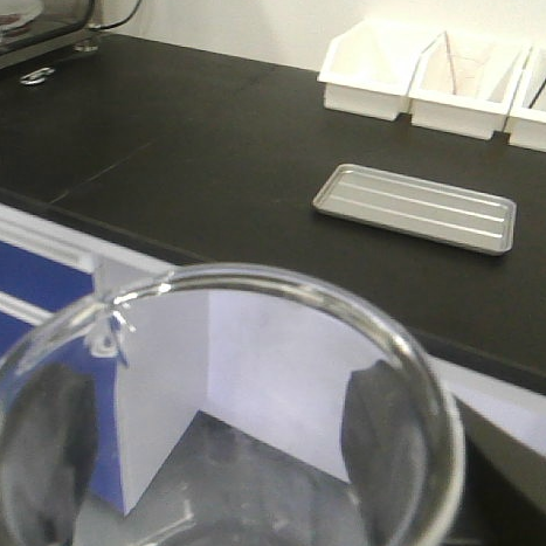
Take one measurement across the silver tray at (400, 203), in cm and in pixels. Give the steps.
Real size ≈ 23.7 cm
Opposite edges: (324, 186), (512, 229)
Apparent size = √((512 - 324)² + (229 - 186)²) = 193 px
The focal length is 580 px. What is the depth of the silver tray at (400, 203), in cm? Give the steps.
Distance from the camera = focal length × real size / apparent size = 580 × 23.7 / 193 = 71.2 cm
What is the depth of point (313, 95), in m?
1.127
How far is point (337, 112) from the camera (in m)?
1.047
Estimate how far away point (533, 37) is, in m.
1.050
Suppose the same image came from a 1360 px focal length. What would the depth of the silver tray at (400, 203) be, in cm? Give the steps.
Distance from the camera = focal length × real size / apparent size = 1360 × 23.7 / 193 = 167.0 cm
